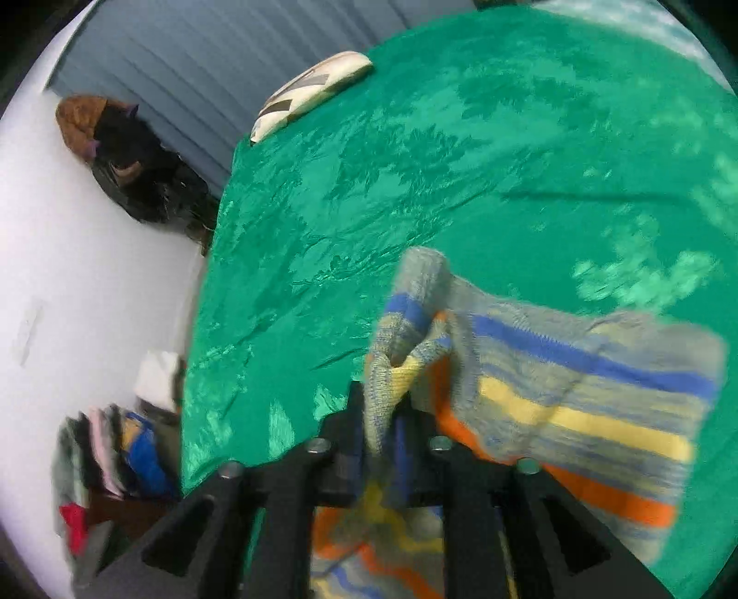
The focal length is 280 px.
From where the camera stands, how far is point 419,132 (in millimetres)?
264

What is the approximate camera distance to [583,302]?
0.396ft

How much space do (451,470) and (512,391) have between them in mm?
67

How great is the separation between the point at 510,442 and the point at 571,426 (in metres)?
0.029

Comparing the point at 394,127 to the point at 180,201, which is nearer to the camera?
the point at 394,127

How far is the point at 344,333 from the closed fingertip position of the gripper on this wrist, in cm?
7.5

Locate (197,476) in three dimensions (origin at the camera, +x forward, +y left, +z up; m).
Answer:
(0.217, 0.178, -0.163)

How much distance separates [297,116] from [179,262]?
1.568 meters

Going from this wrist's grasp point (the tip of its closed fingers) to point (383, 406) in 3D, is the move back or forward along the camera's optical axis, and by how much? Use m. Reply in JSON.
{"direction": "back", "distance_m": 0.032}

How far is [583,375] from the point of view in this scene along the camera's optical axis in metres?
0.102

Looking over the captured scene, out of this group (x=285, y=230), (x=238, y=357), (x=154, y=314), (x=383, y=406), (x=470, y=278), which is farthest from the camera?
(x=154, y=314)

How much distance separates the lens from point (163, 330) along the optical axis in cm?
144.5

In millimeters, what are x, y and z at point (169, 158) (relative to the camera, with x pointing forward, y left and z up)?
(1220, 1246, 980)

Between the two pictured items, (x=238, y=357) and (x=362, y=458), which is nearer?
(x=362, y=458)

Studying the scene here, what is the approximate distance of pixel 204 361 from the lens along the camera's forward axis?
28.6cm

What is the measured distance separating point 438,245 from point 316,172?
24.3cm

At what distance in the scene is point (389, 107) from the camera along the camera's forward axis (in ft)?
1.109

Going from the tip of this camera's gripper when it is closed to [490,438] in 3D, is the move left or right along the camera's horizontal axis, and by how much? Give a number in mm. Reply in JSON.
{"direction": "right", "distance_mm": 53}

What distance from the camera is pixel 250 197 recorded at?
0.423m

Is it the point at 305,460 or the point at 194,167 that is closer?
the point at 305,460

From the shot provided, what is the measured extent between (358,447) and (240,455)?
0.580 ft

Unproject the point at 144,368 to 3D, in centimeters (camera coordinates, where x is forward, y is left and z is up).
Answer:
(116.4, 123.3, -27.7)

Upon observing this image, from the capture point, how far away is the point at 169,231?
1548 millimetres

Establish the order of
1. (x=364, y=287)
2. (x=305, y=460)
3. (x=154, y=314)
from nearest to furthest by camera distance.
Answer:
(x=305, y=460)
(x=364, y=287)
(x=154, y=314)

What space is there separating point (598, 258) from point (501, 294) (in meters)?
0.067

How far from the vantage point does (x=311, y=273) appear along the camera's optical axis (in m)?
0.247

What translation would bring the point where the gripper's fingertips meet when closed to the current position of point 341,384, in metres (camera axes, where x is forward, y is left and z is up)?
(0.051, 0.021, -0.007)
